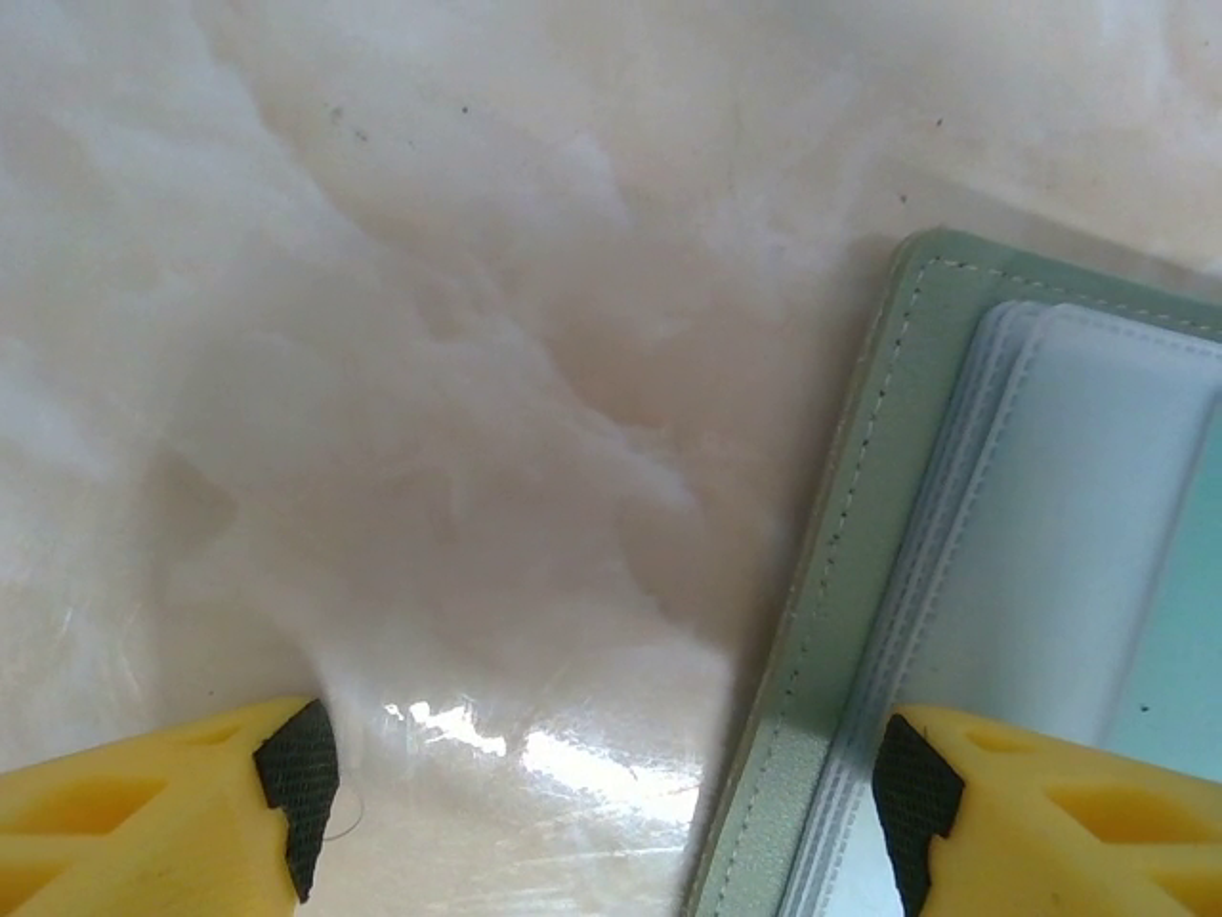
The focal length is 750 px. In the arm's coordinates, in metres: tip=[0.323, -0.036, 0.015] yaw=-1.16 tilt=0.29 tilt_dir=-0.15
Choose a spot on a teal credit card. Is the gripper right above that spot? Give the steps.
Teal credit card: at (1169, 715)
Where the gripper would land: (598, 717)
Gap right in the picture ≈ 0.072 m
Gap up in the picture ≈ 0.002 m
Picture right, in the arm's axes = (cos(yaw), sin(yaw)) = (cos(-1.16), sin(-1.16)) = (0.399, -0.917)
Picture up, in the arm's axes = (-sin(yaw), cos(yaw)) = (0.917, 0.399)
Move = gap right × picture right + gap up × picture up = 0.072 × (0.399, -0.917) + 0.002 × (0.917, 0.399) = (0.031, -0.065) m
New position = tip + move = (0.323, -0.036) + (0.031, -0.065) = (0.354, -0.101) m
Distance to move = √(0.031² + (-0.065)²) = 0.072 m
Lined up (within 0.02 m)? 0.072 ≥ 0.02, so no
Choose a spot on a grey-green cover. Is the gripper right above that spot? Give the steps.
Grey-green cover: at (948, 276)
Where the gripper would land: (598, 717)
Gap right in the picture ≈ 0.041 m
Gap up in the picture ≈ 0.057 m
Picture right, in the arm's axes = (cos(yaw), sin(yaw)) = (cos(-1.16), sin(-1.16)) = (0.399, -0.917)
Picture up, in the arm's axes = (-sin(yaw), cos(yaw)) = (0.917, 0.399)
Move = gap right × picture right + gap up × picture up = 0.041 × (0.399, -0.917) + 0.057 × (0.917, 0.399) = (0.069, -0.015) m
New position = tip + move = (0.323, -0.036) + (0.069, -0.015) = (0.392, -0.051) m
Distance to move = √(0.069² + (-0.015)²) = 0.071 m
Lined up (within 0.02 m)? 0.071 ≥ 0.02, so no
